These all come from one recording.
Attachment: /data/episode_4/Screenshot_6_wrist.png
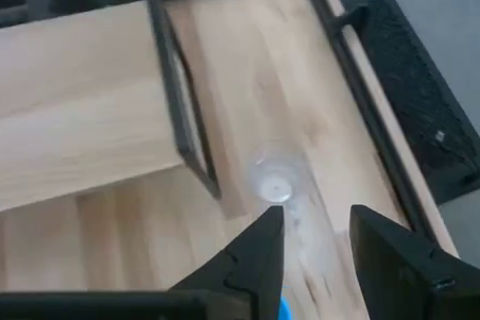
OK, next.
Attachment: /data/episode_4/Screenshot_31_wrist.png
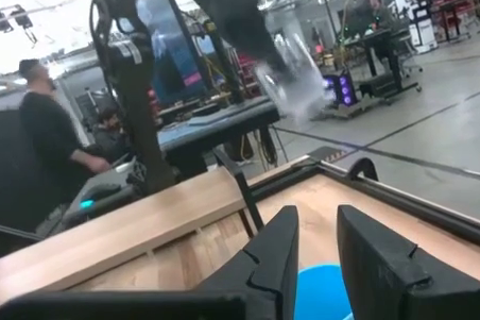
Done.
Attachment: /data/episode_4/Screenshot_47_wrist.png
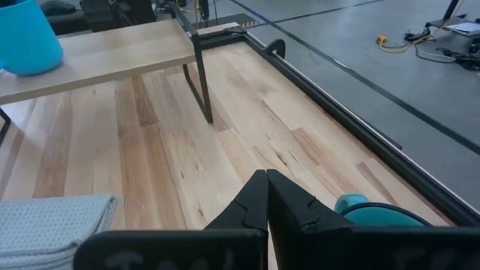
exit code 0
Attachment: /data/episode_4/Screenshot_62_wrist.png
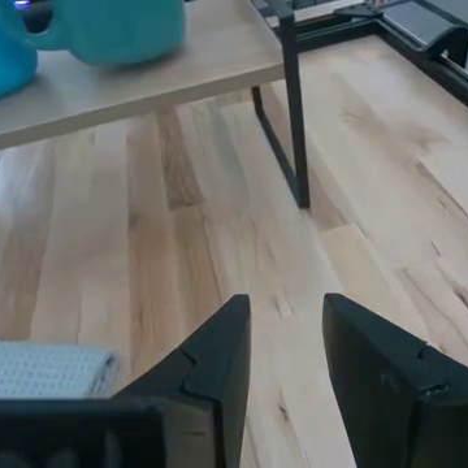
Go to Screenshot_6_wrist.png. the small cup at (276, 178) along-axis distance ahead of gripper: 0.325 m
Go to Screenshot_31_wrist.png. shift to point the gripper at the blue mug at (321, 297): right: 0.025 m, then down: 0.187 m
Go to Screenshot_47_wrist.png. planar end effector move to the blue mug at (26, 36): left: 0.307 m, then up: 0.067 m
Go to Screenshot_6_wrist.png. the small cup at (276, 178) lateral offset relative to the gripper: left: 0.021 m
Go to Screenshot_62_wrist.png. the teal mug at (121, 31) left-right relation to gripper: left
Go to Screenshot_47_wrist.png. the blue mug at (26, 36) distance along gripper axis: 0.262 m
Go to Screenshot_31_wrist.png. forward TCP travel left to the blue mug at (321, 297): 0.168 m
